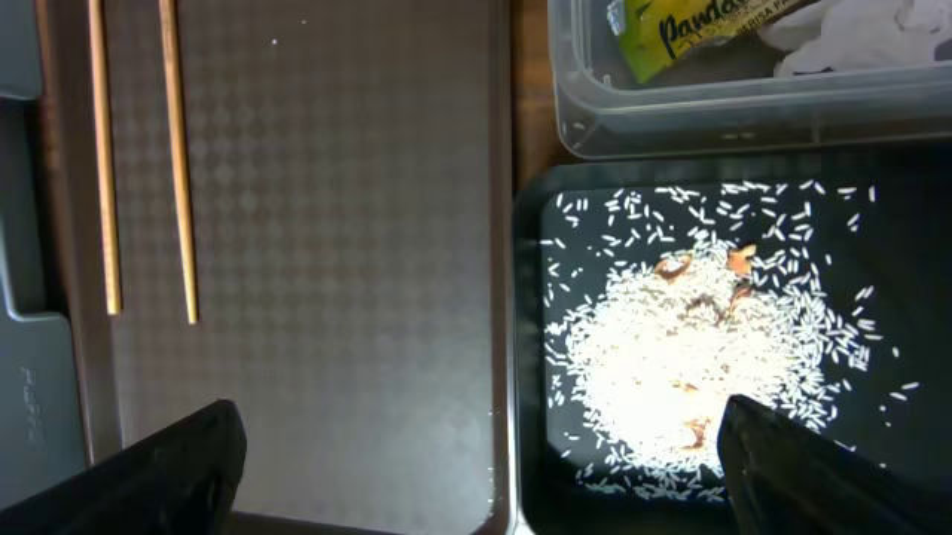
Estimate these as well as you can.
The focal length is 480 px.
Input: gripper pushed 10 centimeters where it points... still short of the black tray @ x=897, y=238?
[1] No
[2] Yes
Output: [2] Yes
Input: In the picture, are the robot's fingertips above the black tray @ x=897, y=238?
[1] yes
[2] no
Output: [2] no
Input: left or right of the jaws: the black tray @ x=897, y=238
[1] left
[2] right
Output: [2] right
